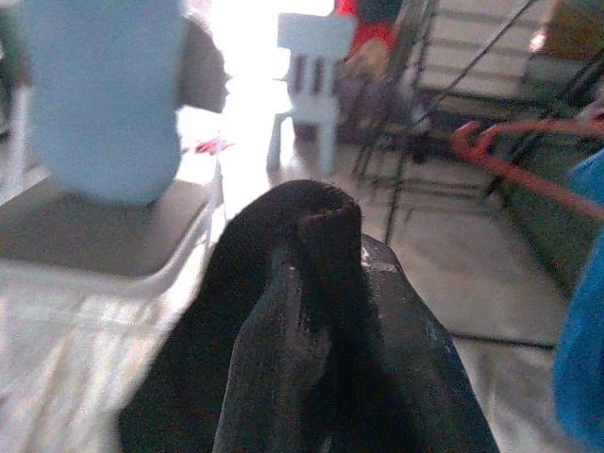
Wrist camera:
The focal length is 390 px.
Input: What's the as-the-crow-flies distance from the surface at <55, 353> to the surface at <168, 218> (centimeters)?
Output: 50.5cm
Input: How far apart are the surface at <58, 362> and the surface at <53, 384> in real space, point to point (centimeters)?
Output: 5.7cm
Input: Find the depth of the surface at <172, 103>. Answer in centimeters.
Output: 73.6cm
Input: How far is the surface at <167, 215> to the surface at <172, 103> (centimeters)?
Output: 21.7cm
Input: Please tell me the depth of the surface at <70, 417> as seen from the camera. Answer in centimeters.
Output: 82.4cm
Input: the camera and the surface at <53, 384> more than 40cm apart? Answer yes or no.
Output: yes
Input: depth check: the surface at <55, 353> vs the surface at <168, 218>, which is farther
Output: the surface at <55, 353>
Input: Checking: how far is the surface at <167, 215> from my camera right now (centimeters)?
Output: 76.4cm
